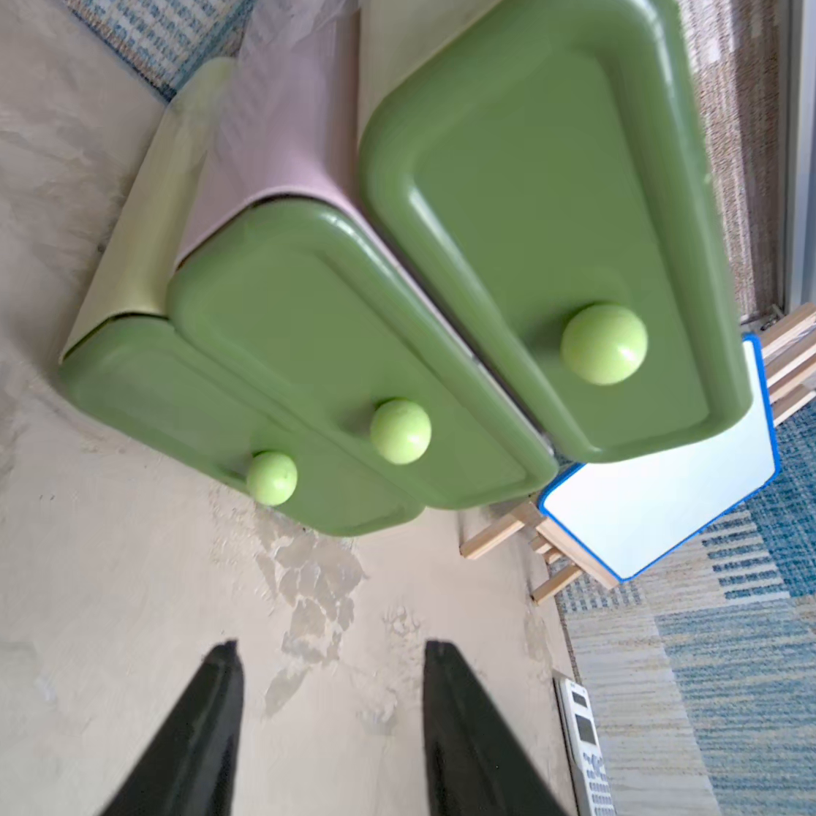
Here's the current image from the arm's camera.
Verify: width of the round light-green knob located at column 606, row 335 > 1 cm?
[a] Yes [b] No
a

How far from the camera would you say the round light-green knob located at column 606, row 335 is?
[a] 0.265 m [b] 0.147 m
b

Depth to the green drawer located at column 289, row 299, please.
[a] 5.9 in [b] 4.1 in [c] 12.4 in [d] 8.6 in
a

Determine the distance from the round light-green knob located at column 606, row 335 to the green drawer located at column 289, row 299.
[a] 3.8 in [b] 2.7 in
a

